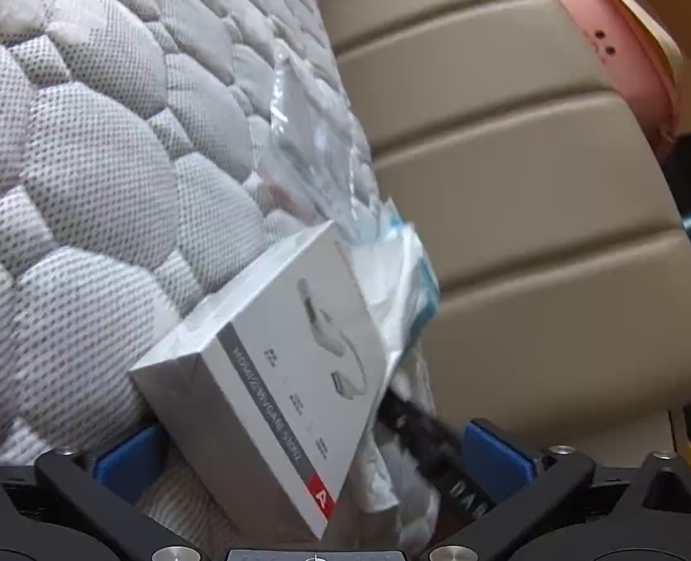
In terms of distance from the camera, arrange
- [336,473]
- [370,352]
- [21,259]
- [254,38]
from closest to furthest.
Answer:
[21,259] < [336,473] < [370,352] < [254,38]

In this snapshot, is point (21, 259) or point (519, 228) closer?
point (21, 259)

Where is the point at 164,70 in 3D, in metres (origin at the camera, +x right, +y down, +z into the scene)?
(-0.083, -0.101, 0.195)

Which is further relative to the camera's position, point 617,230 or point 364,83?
point 364,83

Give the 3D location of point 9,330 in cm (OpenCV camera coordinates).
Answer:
(-8.2, 1.1, 9.4)

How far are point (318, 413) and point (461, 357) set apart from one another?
34.3 centimetres

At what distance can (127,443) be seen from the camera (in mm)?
107

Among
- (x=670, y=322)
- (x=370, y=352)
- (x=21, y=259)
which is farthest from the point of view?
(x=670, y=322)

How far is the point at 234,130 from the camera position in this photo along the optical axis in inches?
9.50

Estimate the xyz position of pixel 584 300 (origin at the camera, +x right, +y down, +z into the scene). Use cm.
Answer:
(24.5, 1.8, 43.7)

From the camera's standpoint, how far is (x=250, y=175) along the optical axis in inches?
9.56

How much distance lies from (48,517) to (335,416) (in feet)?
0.353

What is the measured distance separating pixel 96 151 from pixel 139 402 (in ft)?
0.280

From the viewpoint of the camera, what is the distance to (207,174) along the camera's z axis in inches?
7.98

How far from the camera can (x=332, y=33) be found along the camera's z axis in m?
0.613

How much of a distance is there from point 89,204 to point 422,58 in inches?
20.84

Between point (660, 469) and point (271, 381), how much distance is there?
10.7cm

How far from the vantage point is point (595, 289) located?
1.430 ft

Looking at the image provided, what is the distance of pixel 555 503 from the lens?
0.234ft

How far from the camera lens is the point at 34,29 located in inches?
4.84

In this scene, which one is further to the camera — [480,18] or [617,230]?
[480,18]

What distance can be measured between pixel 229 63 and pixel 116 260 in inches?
7.16

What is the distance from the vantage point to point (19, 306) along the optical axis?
0.324 feet
